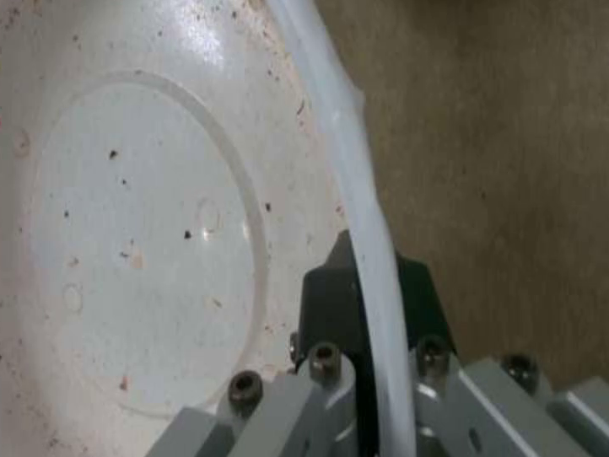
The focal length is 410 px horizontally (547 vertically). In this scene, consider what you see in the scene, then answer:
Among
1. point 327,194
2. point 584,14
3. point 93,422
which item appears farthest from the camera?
point 584,14

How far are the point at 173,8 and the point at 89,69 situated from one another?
1.80 inches

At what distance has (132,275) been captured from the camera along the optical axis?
18.7 cm

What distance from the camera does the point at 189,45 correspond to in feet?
0.545

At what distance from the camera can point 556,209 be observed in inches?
25.51

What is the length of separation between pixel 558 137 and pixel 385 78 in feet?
0.959

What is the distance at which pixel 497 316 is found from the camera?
0.718 meters

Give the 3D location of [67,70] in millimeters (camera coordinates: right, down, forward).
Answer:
(-101, -51, 182)

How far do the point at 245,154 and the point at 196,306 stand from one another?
54mm

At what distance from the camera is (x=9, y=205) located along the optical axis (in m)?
0.195

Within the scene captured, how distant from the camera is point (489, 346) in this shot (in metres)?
0.733

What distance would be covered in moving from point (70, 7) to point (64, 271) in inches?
3.43

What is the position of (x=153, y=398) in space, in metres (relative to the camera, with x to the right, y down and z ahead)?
(-0.067, 0.057, 0.189)

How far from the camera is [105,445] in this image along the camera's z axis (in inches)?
7.65

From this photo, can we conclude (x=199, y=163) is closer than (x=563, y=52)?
Yes

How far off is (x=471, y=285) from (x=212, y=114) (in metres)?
0.665

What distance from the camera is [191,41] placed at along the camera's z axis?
166 millimetres

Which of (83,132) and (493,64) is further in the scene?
(493,64)

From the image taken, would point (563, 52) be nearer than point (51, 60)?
No

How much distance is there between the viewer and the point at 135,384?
0.627ft

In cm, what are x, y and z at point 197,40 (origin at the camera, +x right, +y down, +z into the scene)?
(-4.2, -5.5, 16.5)

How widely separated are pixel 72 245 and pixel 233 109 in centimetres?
9.2

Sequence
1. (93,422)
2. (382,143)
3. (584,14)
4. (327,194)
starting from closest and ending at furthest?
1. (327,194)
2. (93,422)
3. (584,14)
4. (382,143)
